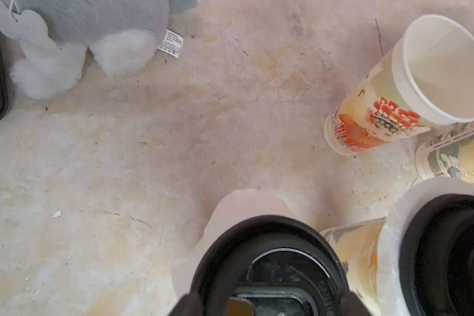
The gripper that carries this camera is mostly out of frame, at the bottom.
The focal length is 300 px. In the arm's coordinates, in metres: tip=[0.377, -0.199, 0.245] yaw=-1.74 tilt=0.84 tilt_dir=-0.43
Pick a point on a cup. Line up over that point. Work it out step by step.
Cup: pixel (381, 105)
Spot straight below the gripper: (239, 290)
Error right in the image ≈ 0.138 m
Error up in the image ≈ 0.132 m
Image right, in the arm's axes = (cos(yaw), sin(yaw)) = (cos(-1.74), sin(-1.74)) = (-0.168, -0.986)
Image up, in the arm's axes = (-sin(yaw), cos(yaw)) = (0.986, -0.168)
Move = error right * image right + error up * image up = 0.138 * (-0.168, -0.986) + 0.132 * (0.986, -0.168) = (0.107, -0.158) m
Target = tip + move = (0.377, -0.199) + (0.107, -0.158) = (0.484, -0.357) m
Distance to move = sqrt(0.107^2 + (-0.158)^2) = 0.191 m
Lined up already (within 0.02 m)? 0.191 >= 0.02, so no
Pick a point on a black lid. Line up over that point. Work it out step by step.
Black lid: pixel (269, 265)
Spot straight below the gripper: (239, 290)
Error right in the image ≈ 0.015 m
Error up in the image ≈ 0.010 m
Image right, in the arm's axes = (cos(yaw), sin(yaw)) = (cos(-1.74), sin(-1.74)) = (-0.168, -0.986)
Image up, in the arm's axes = (-sin(yaw), cos(yaw)) = (0.986, -0.168)
Move = error right * image right + error up * image up = 0.015 * (-0.168, -0.986) + 0.010 * (0.986, -0.168) = (0.007, -0.016) m
Target = tip + move = (0.377, -0.199) + (0.007, -0.016) = (0.384, -0.215) m
Distance to move = sqrt(0.007^2 + (-0.016)^2) = 0.017 m
Lined up already (within 0.02 m)? 0.017 < 0.02, so yes
